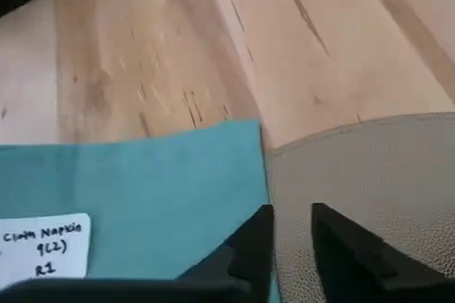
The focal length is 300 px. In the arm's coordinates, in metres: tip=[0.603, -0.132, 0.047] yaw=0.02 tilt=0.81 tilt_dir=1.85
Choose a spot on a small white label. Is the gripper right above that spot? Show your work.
Small white label: at (34, 248)
Going straight down, the gripper lands at: (308, 237)
Offset right in the picture ≈ -0.156 m
Offset up in the picture ≈ 0.000 m
Picture right, in the arm's axes = (cos(yaw), sin(yaw)) = (cos(0.02), sin(0.02)) = (1.000, 0.020)
Picture up, in the arm's axes = (-sin(yaw), cos(yaw)) = (-0.020, 1.000)
Move = offset right × picture right + offset up × picture up = -0.156 × (1.000, 0.020) + 0.000 × (-0.020, 1.000) = (-0.156, -0.003) m
Target = tip + move = (0.603, -0.132) + (-0.156, -0.003) = (0.447, -0.135) m
Length of the move = √((-0.156)² + (-0.003)²) = 0.156 m
Lined up (within 0.02 m)? 0.156 ≥ 0.02, so no
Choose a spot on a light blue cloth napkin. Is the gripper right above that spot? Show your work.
Light blue cloth napkin: at (169, 190)
Going straight down, the gripper lands at: (308, 237)
Offset right in the picture ≈ -0.074 m
Offset up in the picture ≈ 0.028 m
Picture right, in the arm's axes = (cos(yaw), sin(yaw)) = (cos(0.02), sin(0.02)) = (1.000, 0.020)
Picture up, in the arm's axes = (-sin(yaw), cos(yaw)) = (-0.020, 1.000)
Move = offset right × picture right + offset up × picture up = -0.074 × (1.000, 0.020) + 0.028 × (-0.020, 1.000) = (-0.075, 0.027) m
Target = tip + move = (0.603, -0.132) + (-0.075, 0.027) = (0.528, -0.105) m
Length of the move = √((-0.075)² + 0.027²) = 0.080 m
Lined up (within 0.02 m)? 0.080 ≥ 0.02, so no
